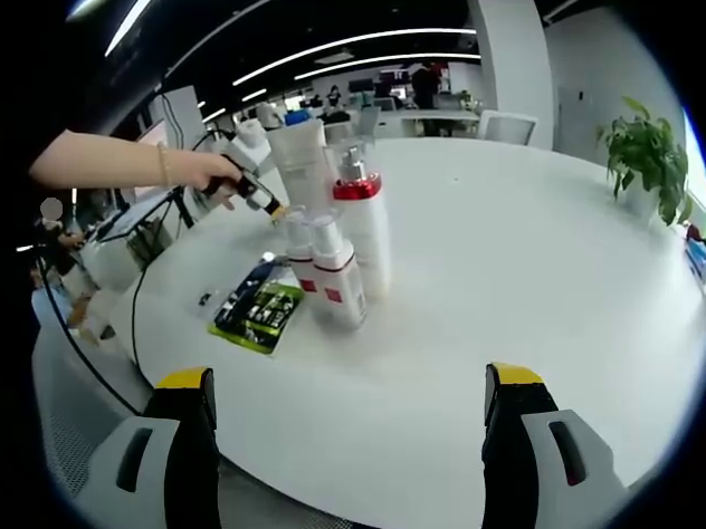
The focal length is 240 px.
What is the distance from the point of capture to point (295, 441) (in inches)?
5.94

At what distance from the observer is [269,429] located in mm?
160

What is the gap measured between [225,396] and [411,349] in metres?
0.193

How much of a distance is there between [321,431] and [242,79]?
6.000 m

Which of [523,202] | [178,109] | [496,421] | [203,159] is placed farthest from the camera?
[178,109]

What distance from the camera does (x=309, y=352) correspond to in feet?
0.726

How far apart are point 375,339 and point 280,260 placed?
201 millimetres

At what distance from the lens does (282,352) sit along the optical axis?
225mm

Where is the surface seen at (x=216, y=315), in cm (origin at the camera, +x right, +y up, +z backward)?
(-18.9, -7.0, -28.4)

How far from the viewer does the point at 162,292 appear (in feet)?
1.172

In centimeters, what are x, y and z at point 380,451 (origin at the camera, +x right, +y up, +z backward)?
(2.1, -14.1, -13.7)

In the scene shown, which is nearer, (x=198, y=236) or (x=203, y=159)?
(x=203, y=159)

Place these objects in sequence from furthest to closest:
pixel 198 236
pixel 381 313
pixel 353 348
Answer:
1. pixel 198 236
2. pixel 381 313
3. pixel 353 348

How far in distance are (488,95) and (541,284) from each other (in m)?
2.927

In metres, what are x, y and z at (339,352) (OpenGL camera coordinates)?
(-0.013, -0.084, -0.217)

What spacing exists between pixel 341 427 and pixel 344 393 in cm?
3.2

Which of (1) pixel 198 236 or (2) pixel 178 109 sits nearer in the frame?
(1) pixel 198 236

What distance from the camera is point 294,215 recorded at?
0.187 metres

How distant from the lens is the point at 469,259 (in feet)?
0.928

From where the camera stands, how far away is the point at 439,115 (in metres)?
2.085

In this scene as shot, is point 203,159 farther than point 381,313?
Yes

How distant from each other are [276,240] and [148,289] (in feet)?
1.101

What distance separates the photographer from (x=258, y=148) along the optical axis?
0.341 meters
